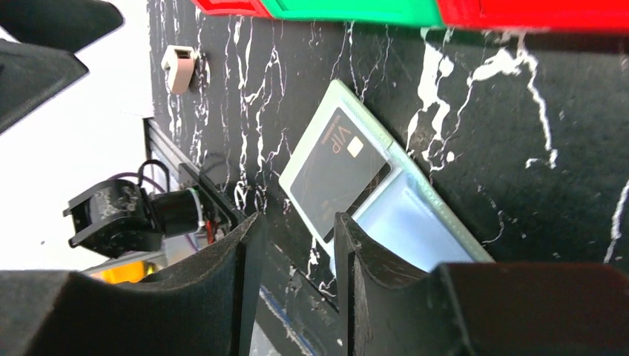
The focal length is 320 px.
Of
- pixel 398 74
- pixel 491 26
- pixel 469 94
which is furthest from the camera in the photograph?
pixel 398 74

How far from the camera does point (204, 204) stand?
1.445 ft

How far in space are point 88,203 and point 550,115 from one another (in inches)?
17.05

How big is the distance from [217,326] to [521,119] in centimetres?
13.6

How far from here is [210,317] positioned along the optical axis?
0.069 m

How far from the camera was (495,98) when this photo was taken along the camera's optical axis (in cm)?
13.8

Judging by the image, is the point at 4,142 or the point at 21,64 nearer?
the point at 21,64

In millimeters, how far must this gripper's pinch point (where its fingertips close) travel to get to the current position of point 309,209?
94

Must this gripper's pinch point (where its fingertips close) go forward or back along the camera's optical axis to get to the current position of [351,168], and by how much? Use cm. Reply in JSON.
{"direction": "forward", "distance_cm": 5.4}

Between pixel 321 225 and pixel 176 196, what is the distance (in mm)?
270

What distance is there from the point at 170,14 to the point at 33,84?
0.343 m

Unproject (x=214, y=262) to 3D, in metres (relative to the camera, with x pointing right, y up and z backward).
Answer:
(-0.027, -0.021, -0.085)

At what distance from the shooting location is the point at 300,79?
243 mm

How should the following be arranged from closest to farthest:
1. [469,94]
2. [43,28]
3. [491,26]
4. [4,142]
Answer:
[491,26] < [469,94] < [43,28] < [4,142]

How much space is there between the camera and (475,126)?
147 mm

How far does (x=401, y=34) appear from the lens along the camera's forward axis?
0.556ft

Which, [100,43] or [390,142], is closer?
[390,142]

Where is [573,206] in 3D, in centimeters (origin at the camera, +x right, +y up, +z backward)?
(10.0, -1.0, -12.2)

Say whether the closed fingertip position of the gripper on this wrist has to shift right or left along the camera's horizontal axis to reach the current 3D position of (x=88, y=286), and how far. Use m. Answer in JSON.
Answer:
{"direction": "left", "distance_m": 0.018}

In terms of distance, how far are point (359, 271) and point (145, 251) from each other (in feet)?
1.279

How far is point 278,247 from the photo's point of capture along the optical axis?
31.4 centimetres

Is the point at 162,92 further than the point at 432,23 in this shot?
Yes

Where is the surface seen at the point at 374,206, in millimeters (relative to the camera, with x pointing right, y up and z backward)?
(36, -15, -193)

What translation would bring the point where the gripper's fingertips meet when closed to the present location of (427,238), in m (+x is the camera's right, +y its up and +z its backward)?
(0.066, -0.012, -0.016)

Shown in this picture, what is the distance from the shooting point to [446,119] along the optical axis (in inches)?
6.19

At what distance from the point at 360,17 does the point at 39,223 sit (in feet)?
2.392

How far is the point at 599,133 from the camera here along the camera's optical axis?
0.113m
